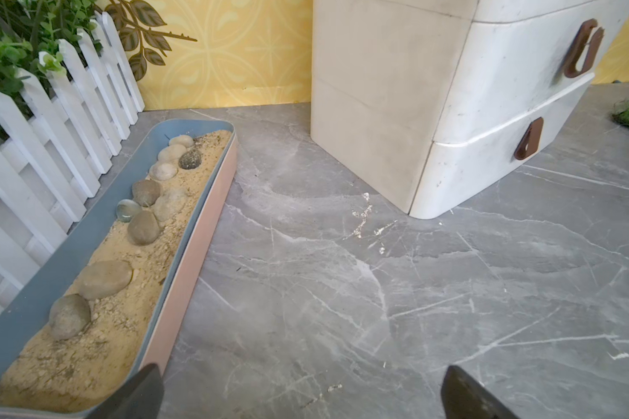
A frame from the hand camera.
Operator: wrist cam: the bottom drawer at (464,167) above or below the jaws' center line, how far
[centimetres] Reply in plain English.
Robot: About 1.4 centimetres up.
Operator: alignment move for the brown handle at (575,51), in centimetres? Reply in plain English.
Robot: Go 22.5 centimetres right and 9.7 centimetres up.
Operator: Is the bottom drawer at (464,167) left or right of the gripper, and by how much, in centimetres? Reply in plain English.
Robot: 14.4 centimetres right, roughly.
Operator: State whether the white top drawer at (509,74) appears left or right of the gripper. Reply in plain English.
Robot: The white top drawer at (509,74)? right.
Operator: What forward distance along the approach axis separates the fingertips from the white top drawer at (509,74), in centimetres? Reply in plain English.
Robot: Looks like 16.3 centimetres.
